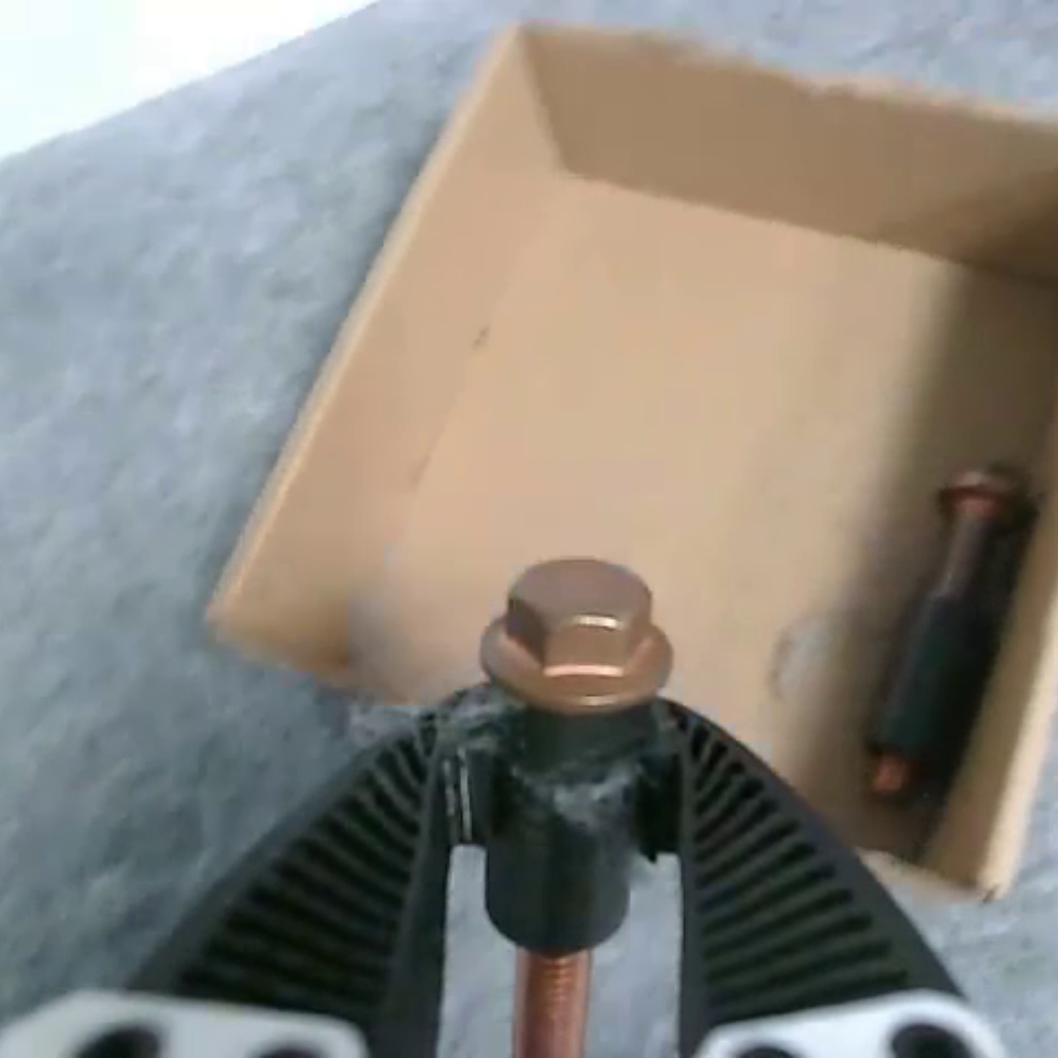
1. Check whether the width of the sleeved bolt is under 3cm.
A: No B: Yes
B
2. Depth reading at the box?
A: 23.8cm B: 13.8cm C: 41.1cm D: 8.0cm
A
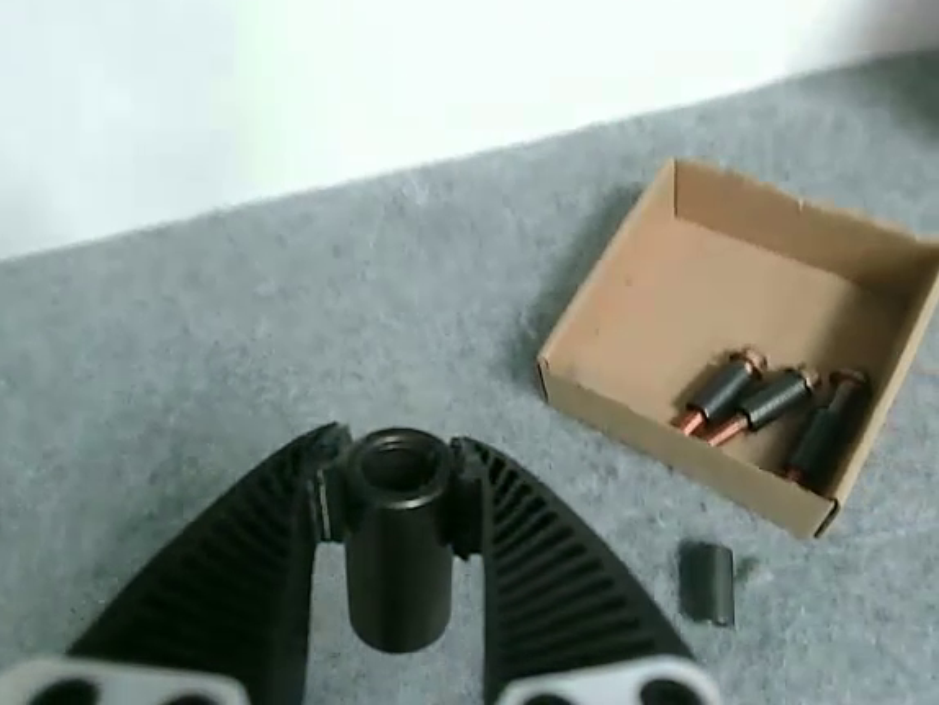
3. Check whether the width of the loose sleeve located at 705,583 is under 5cm.
A: Yes B: No
A
4. Depth reading at the loose sleeve located at 705,583?
A: 109.1cm B: 19.1cm C: 61.0cm D: 34.1cm
D
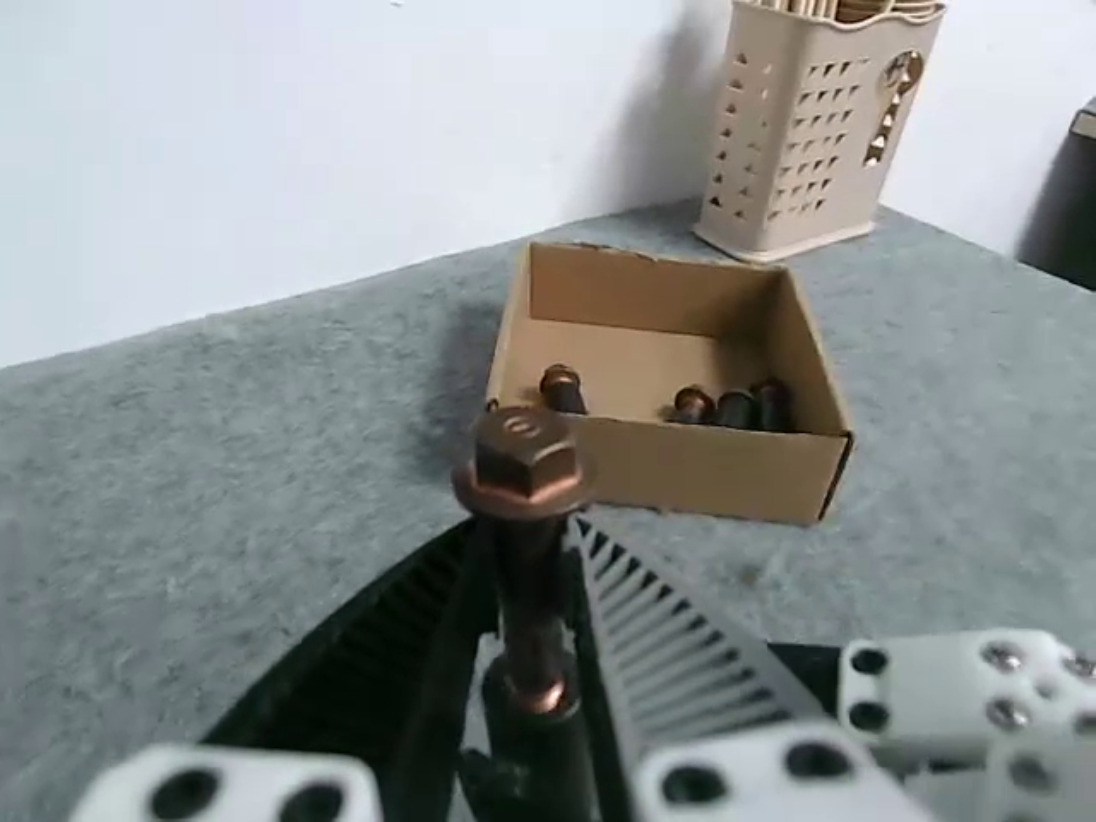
5. Check whether the width of the box is under 30cm.
A: Yes B: No
A
6. Depth reading at the box?
A: 32.9cm B: 19.5cm
A
